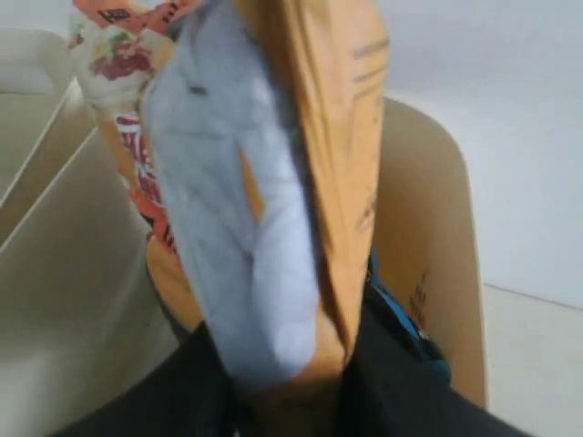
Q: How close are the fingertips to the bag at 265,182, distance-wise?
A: My estimate: 6.6cm.
